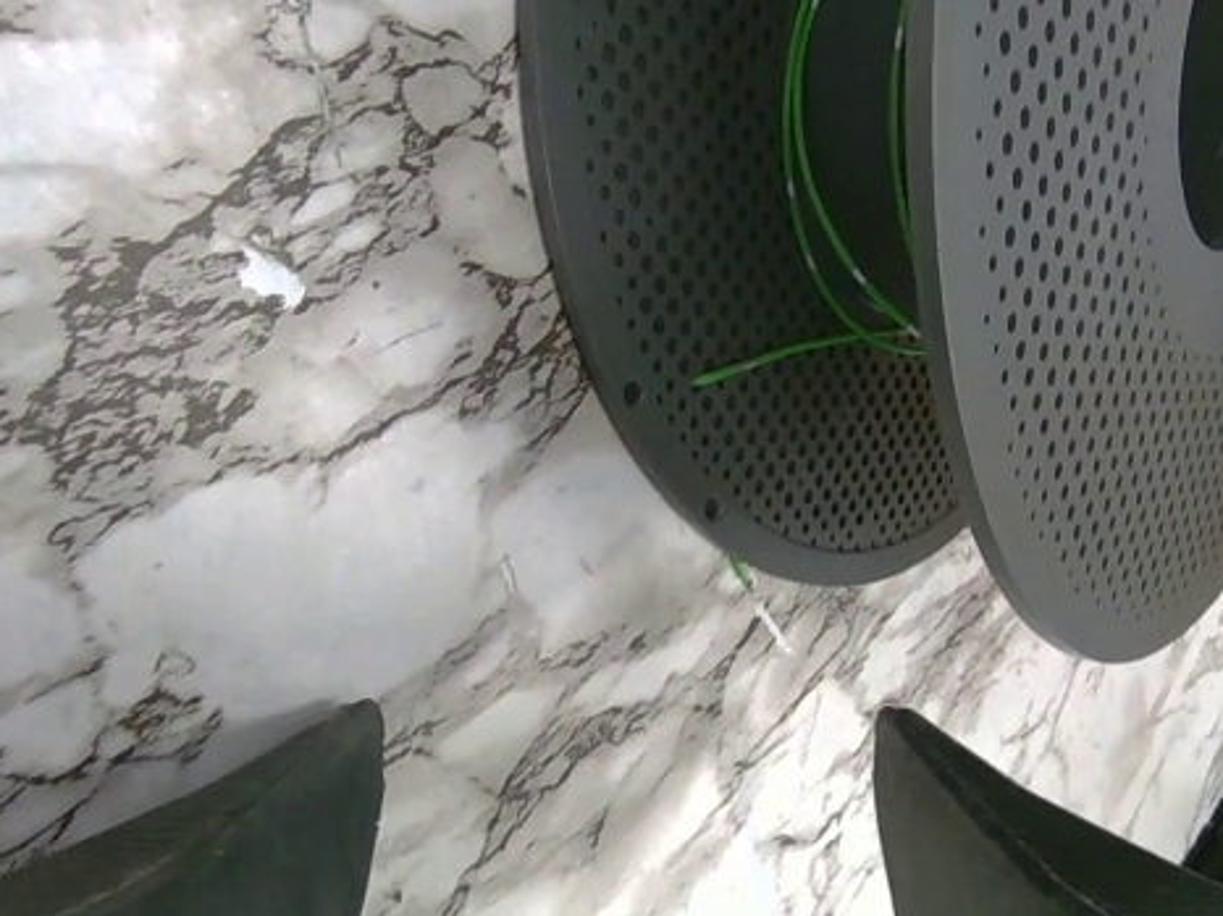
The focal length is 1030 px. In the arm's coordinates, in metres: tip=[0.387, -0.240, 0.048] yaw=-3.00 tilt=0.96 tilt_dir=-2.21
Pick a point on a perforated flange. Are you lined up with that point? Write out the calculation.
Perforated flange: at (1132, 376)
Going straight down, the gripper lands at: (498, 682)
Error right in the picture ~ 0.069 m
Error up in the picture ~ 0.050 m
Picture right, in the arm's axes = (cos(yaw), sin(yaw)) = (cos(-3.00), sin(-3.00)) = (-0.990, -0.141)
Picture up, in the arm's axes = (-sin(yaw), cos(yaw)) = (0.141, -0.990)
Move = error right * picture right + error up * picture up = 0.069 * (-0.990, -0.141) + 0.050 * (0.141, -0.990) = (-0.061, -0.059) m
Target = tip + move = (0.387, -0.240) + (-0.061, -0.059) = (0.326, -0.299) m
Length of the move = sqrt((-0.061)**2 + (-0.059)**2) = 0.085 m
Lined up (within 0.02 m)? 0.085 >= 0.02, so no
